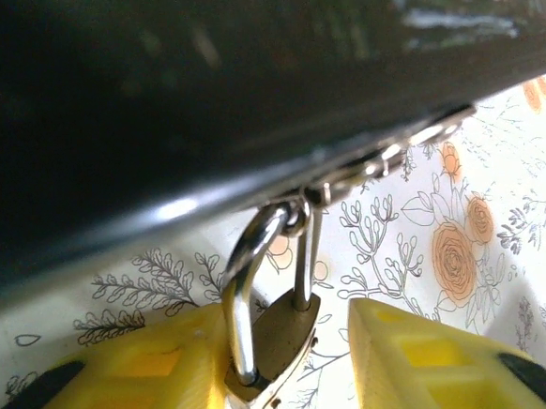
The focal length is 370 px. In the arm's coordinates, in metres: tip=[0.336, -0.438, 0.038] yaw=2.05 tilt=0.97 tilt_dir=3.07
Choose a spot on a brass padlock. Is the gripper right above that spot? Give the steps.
Brass padlock: at (282, 339)
Going straight down, the gripper lands at: (288, 318)
Gap right in the image ≈ -0.002 m
Gap up in the image ≈ -0.004 m
Image right, in the arm's axes = (cos(yaw), sin(yaw)) = (cos(2.05), sin(2.05)) = (-0.461, 0.887)
Image up, in the arm's axes = (-sin(yaw), cos(yaw)) = (-0.887, -0.461)
Move = gap right * image right + gap up * image up = -0.002 * (-0.461, 0.887) + (-0.004) * (-0.887, -0.461) = (0.004, 0.000) m
New position = tip + move = (0.336, -0.438) + (0.004, 0.000) = (0.340, -0.438) m
Distance to move = sqrt(0.004^2 + 0.000^2) = 0.004 m
Lined up (within 0.02 m)? 0.004 < 0.02, so yes
